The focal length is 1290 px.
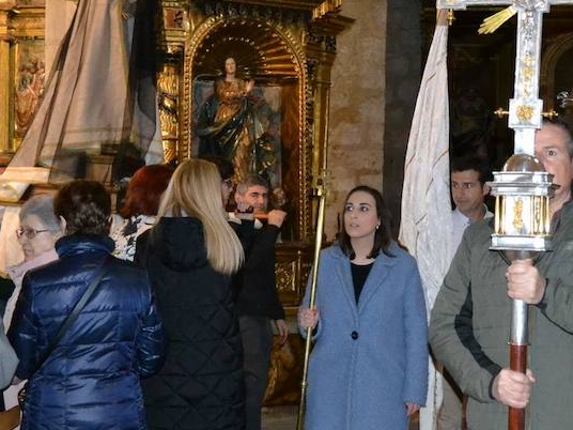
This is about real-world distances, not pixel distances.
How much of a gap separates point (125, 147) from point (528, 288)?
4.22 m

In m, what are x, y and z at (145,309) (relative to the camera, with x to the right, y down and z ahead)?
(-0.47, 0.32, 4.35)

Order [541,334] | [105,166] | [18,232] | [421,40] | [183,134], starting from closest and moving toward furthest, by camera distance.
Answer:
1. [541,334]
2. [18,232]
3. [105,166]
4. [183,134]
5. [421,40]

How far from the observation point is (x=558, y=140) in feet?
11.8

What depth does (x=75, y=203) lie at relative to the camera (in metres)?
4.34

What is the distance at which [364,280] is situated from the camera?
5.53 metres

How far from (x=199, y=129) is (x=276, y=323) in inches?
130

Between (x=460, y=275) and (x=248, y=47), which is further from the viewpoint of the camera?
(x=248, y=47)

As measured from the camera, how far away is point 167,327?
499cm

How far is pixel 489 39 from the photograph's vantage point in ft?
65.3

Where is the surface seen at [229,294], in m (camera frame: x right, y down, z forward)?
(-0.22, 0.31, 5.07)

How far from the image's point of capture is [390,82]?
20.3 metres

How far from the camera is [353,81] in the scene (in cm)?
1584

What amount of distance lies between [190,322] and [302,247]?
17.7 ft

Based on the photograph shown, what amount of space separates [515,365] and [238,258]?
1.90 meters

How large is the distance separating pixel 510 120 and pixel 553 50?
16641 millimetres

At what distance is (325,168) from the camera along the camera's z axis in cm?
903

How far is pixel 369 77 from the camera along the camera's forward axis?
52.0ft

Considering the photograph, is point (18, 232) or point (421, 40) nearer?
point (18, 232)

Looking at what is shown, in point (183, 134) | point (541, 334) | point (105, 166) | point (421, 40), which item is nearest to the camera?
point (541, 334)

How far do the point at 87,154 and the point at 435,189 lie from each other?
2.06 metres

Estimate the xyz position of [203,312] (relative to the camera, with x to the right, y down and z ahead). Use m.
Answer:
(-0.32, 0.37, 4.99)
